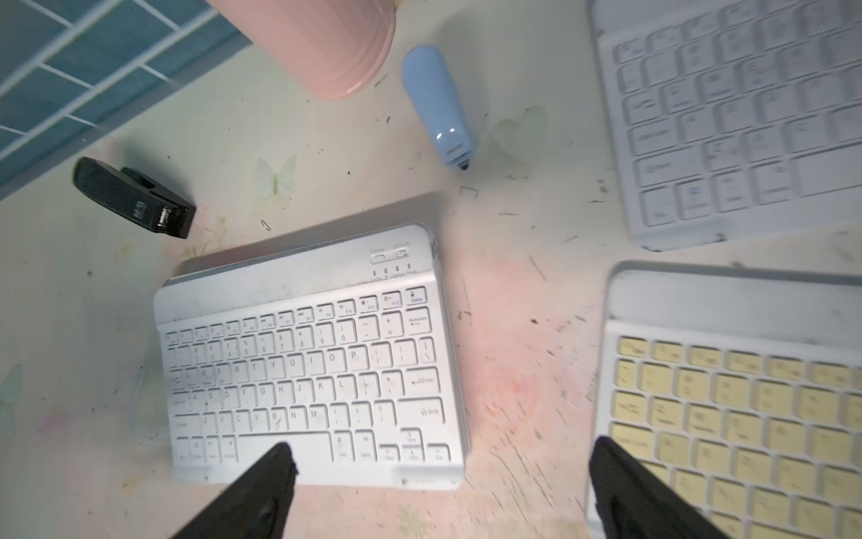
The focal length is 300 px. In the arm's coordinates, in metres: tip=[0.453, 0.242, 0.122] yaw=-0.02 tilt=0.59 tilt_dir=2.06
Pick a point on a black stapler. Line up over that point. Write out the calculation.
Black stapler: pixel (135, 198)
Going straight down, the gripper lands at: (488, 369)
Error right in the image ≈ -0.290 m
Error up in the image ≈ 0.119 m
Image right, in the arm's axes = (cos(yaw), sin(yaw)) = (cos(-0.02), sin(-0.02)) = (1.000, -0.020)
Image up, in the arm's axes = (-sin(yaw), cos(yaw)) = (0.020, 1.000)
Move = error right × image right + error up × image up = -0.290 × (1.000, -0.020) + 0.119 × (0.020, 1.000) = (-0.288, 0.125) m
Target = tip + move = (0.453, 0.242) + (-0.288, 0.125) = (0.165, 0.367) m
Length of the move = √((-0.288)² + 0.125²) = 0.314 m
Lined up before moving (within 0.02 m)? 0.314 ≥ 0.02, so no
